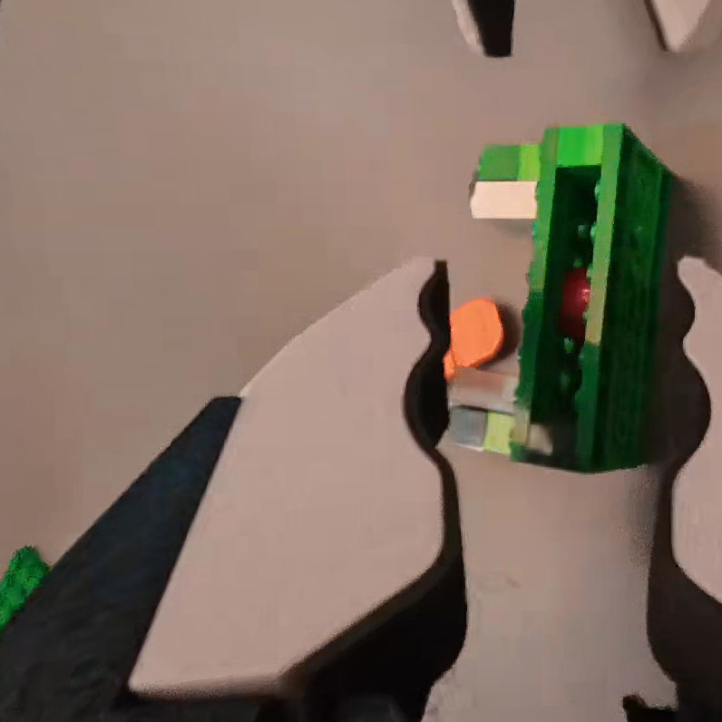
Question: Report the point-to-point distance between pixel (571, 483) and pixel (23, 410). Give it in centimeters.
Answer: ~24.9 centimetres

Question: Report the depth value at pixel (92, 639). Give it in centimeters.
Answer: ~7.5 centimetres

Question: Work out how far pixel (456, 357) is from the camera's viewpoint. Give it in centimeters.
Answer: ~18.1 centimetres

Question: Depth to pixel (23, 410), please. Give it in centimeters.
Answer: ~34.0 centimetres

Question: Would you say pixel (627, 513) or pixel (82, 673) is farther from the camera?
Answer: pixel (627, 513)

